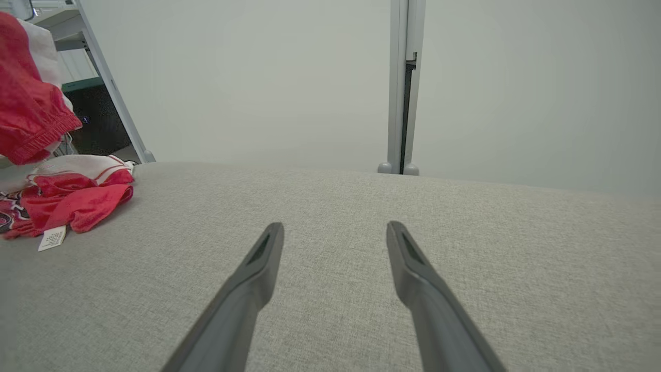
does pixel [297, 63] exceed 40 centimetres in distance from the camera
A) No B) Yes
B)
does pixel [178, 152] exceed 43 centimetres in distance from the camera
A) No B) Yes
B)
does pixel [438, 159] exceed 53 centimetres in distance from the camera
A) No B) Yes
B)
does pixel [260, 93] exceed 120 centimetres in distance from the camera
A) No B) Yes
A)
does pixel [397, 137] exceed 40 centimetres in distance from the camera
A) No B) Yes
B)
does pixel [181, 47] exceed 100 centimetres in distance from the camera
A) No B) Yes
A)
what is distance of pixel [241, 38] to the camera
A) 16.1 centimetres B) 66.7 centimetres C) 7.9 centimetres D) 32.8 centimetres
B)
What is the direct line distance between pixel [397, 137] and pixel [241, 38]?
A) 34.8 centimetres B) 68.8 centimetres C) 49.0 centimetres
C)
